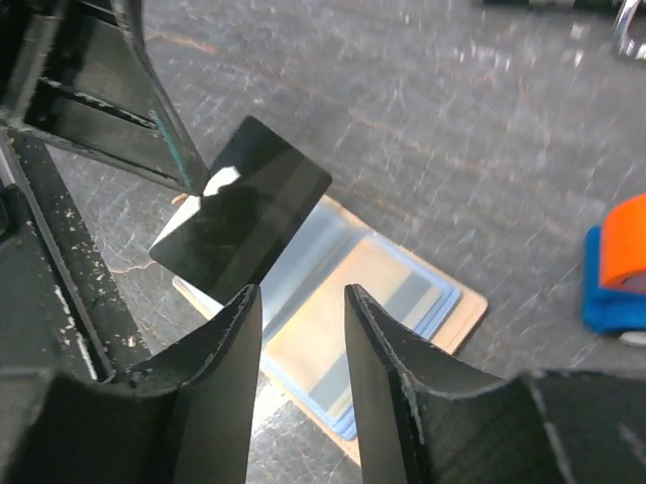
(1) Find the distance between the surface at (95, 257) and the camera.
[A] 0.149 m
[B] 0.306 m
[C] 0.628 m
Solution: [B] 0.306 m
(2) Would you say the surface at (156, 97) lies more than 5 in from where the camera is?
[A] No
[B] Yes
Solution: [B] Yes
